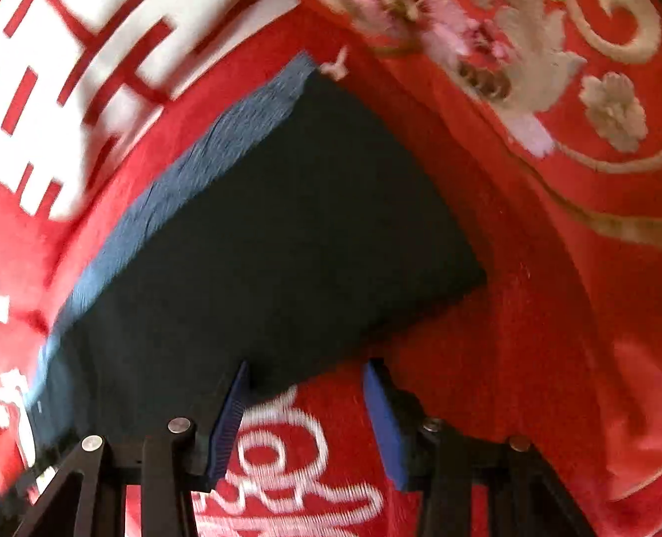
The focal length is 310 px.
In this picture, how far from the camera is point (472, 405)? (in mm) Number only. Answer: 108
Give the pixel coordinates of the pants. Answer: (263, 259)
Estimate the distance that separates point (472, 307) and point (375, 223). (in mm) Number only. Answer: 53
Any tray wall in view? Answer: No.
